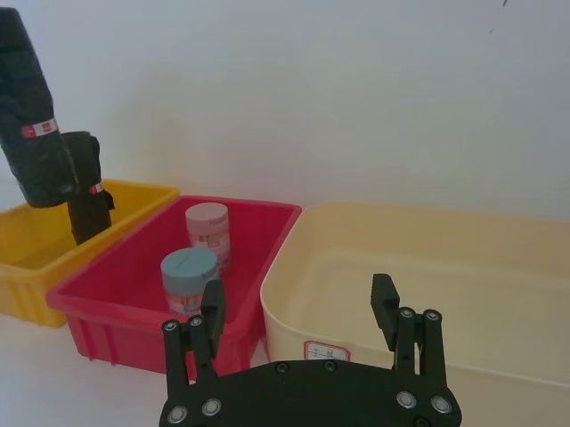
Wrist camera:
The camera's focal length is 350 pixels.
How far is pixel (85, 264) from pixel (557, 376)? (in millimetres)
Around 443 millimetres.

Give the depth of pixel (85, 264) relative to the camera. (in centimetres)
Around 33.2 centimetres.

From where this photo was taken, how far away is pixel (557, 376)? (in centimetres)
Around 30.7 centimetres.

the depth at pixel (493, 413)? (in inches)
Around 8.8 inches.

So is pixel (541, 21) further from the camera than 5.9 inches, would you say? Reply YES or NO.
YES.

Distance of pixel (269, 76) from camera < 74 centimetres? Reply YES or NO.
YES.

